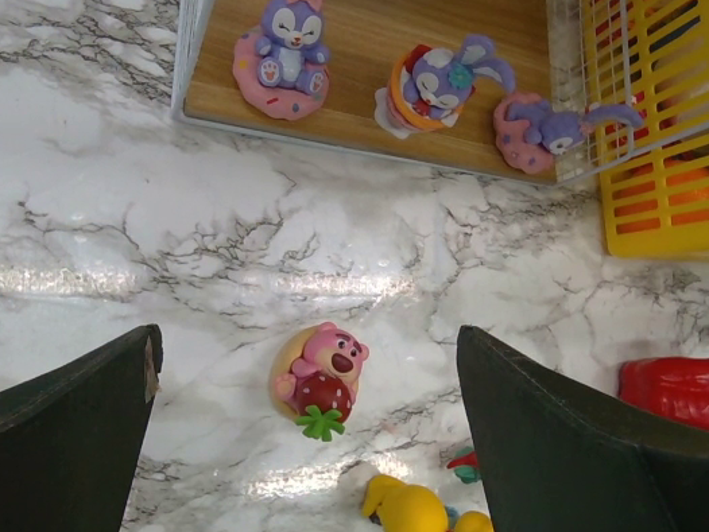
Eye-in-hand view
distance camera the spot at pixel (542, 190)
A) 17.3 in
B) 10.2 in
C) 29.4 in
A) 17.3 in
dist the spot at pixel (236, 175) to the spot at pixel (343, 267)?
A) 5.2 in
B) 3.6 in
B) 3.6 in
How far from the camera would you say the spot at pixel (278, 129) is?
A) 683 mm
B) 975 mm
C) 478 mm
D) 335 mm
D) 335 mm
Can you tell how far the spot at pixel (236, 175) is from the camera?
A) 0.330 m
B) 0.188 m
A) 0.330 m
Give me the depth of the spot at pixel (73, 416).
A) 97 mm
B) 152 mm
A) 97 mm
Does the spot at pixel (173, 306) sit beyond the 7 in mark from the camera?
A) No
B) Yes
B) Yes
